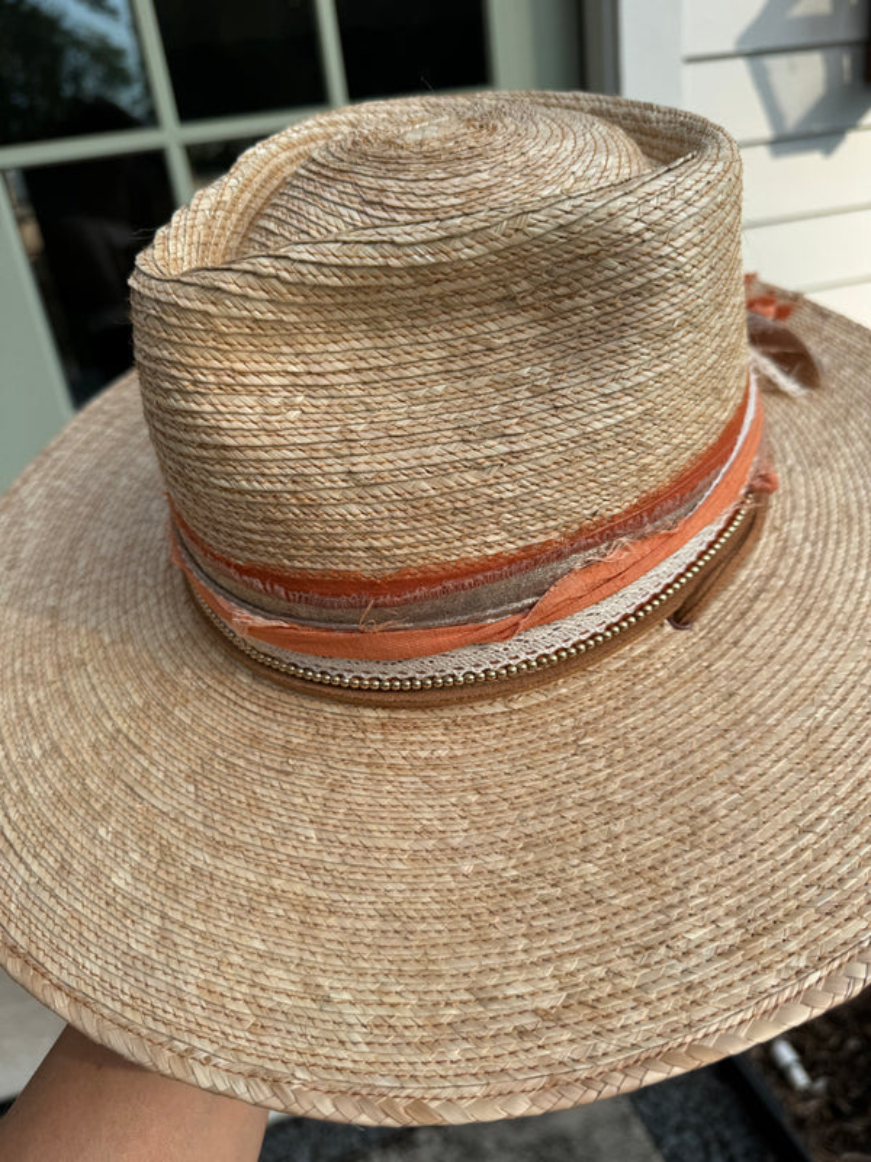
For the hat crown at pixel [442, 328], the width is 162 millimetres.
The hat crown at pixel [442, 328] is at a depth of 300 millimetres.
